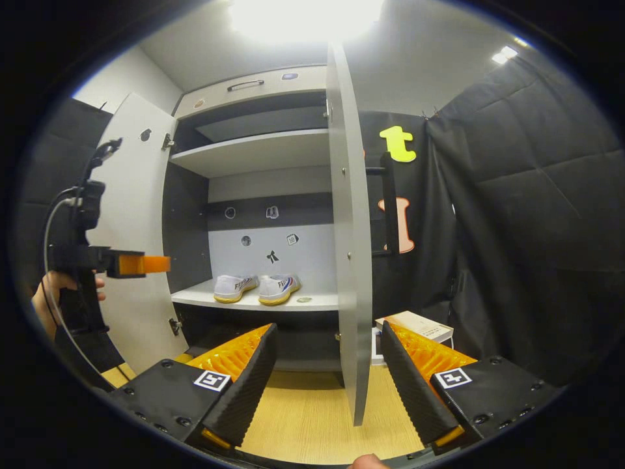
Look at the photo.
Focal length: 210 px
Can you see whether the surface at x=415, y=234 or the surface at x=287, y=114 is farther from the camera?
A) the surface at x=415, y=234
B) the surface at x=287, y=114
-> A)
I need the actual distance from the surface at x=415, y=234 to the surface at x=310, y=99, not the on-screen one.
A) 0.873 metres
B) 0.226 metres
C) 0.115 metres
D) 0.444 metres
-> A)
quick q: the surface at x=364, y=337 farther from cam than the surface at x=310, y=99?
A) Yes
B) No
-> B)
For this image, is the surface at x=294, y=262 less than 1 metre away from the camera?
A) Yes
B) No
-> A)
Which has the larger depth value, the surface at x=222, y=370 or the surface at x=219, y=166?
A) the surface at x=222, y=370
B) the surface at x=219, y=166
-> B)
